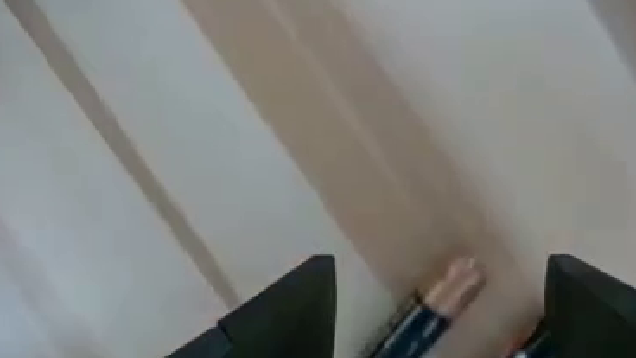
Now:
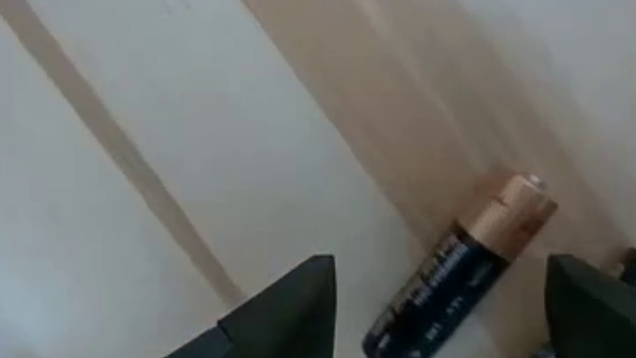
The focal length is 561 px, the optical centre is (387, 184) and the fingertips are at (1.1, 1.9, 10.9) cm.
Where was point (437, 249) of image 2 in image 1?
[401, 308]
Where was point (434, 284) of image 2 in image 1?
[398, 333]
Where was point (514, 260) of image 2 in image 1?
[455, 319]
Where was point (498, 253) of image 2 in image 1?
[444, 314]
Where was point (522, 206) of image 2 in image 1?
[461, 280]
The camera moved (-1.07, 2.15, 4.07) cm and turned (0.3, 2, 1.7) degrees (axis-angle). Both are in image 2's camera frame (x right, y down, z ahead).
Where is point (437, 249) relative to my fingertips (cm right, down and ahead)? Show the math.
In image 1: (401, 308)
Lens distortion: small
With the camera's turn undone = (401, 308) rotated by (-0.3, -2, -1.7) degrees = (385, 311)
Disparity in y = 311 - 249 = 62 px
Pixels from centre = 311 - 184 = 127 px
Depth = (focal length · move down - pixels from centre · move ahead) / disparity = (561 · 2.15 - 127 · 4.07) / 62 = (1206.15 - 516.89) / 62 = 689.26 / 62 = 11.1 cm
Right of the camera = (x - centre x) · depth / focal length = (437 - 387) · 11.1 / 561 = 1.0 cm
Down from the camera = (y - centre y) · depth / focal length = (249 - 184) · 11.1 / 561 = 1.3 cm
Offset = (right, down, depth) - fingertips = (1.0, 1.3, 11.1) - (1.1, 1.9, 10.9) = (-0.1, -0.6, 0.2) cm
Between the fingers? yes
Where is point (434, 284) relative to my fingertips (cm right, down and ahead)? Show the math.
In image 1: (398, 333)
Lens distortion: small
With the camera's turn undone = (398, 333) rotated by (-0.3, -2, -1.7) degrees = (383, 336)
Disparity in y = 336 - 284 = 52 px
Pixels from centre = 336 - 184 = 152 px
Depth = (focal length · move down - pixels from centre · move ahead) / disparity = (561 · 2.15 - 152 · 4.07) / 52 = (1206.15 - 618.64) / 52 = 587.51 / 52 = 11.3 cm
Right of the camera = (x - centre x) · depth / focal length = (434 - 387) · 11.3 / 561 = 0.9 cm
Down from the camera = (y - centre y) · depth / focal length = (284 - 184) · 11.3 / 561 = 2.0 cm
Offset = (right, down, depth) - fingertips = (0.9, 2.0, 11.3) - (1.1, 1.9, 10.9) = (-0.2, 0.1, 0.4) cm
Between the fingers? yes
